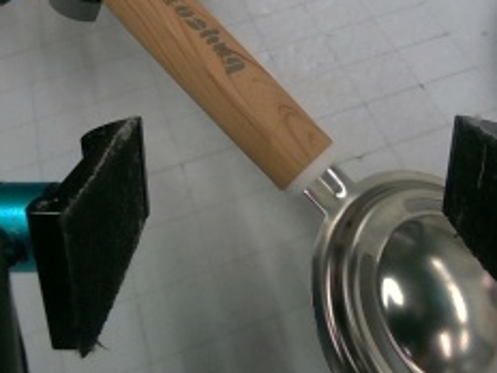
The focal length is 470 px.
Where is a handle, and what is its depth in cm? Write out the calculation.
Position in the image: (161, 13)
Opposite edges: (152, 52), (200, 6)
Size in pixels = sqrt((200 - 152)**2 + (52 - 6)**2) = 66 px
True size ~ 1.9 cm
Depth = focal length * true size / size in pixels = 470 * 1.9 / 66 = 13.5 cm
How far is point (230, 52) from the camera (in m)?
0.127
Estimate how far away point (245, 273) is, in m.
0.143
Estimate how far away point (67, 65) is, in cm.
19.5
